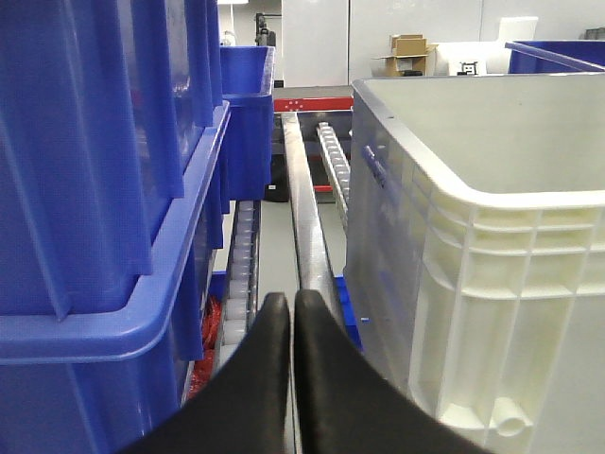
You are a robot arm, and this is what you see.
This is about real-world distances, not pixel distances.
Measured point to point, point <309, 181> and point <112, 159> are 0.56 m apart.
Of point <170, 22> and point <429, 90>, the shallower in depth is point <170, 22>.
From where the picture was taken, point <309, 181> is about 0.77 m away.
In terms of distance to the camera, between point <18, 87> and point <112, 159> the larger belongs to point <112, 159>.
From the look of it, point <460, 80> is 0.47 m from the camera.
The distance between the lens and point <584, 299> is 0.24 m.
